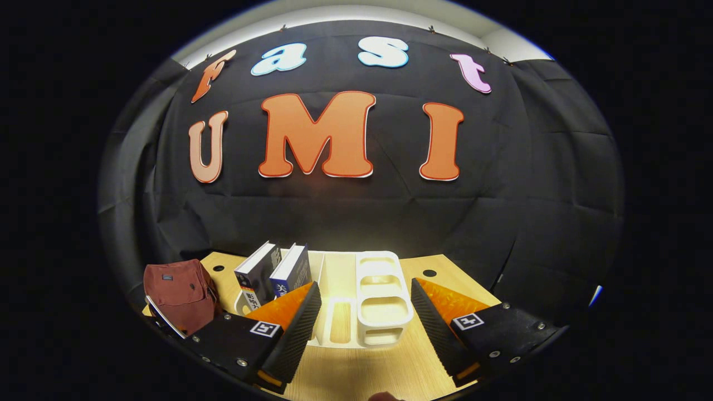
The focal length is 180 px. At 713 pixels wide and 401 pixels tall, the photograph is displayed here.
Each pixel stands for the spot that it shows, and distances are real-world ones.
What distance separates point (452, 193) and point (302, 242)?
56.6 centimetres

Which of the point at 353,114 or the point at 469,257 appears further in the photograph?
the point at 469,257

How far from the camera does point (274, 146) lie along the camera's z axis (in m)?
0.48

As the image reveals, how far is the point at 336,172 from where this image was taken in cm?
51.1

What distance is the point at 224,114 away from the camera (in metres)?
0.42

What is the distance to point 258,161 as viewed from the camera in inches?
19.68

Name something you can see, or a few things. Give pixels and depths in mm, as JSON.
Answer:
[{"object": "shelf", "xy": [367, 301], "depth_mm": 292}, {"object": "creased black cloth wall", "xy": [356, 211], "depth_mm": 576}]

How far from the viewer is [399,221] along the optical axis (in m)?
0.60

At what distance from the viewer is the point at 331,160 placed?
0.50 m

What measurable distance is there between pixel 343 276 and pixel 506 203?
0.71m

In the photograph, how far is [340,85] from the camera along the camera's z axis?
1.427 ft

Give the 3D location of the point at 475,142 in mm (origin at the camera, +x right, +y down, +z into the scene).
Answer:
(413, -249, 495)

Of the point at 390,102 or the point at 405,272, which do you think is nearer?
the point at 390,102

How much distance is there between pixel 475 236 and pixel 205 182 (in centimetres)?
111.4

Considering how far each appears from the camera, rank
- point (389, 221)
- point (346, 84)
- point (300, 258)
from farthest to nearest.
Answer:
point (389, 221), point (346, 84), point (300, 258)

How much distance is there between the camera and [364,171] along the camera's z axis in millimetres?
512

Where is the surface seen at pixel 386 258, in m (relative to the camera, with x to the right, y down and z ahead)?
(0.070, 0.146, 0.411)

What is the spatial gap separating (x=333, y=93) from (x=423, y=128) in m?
0.30
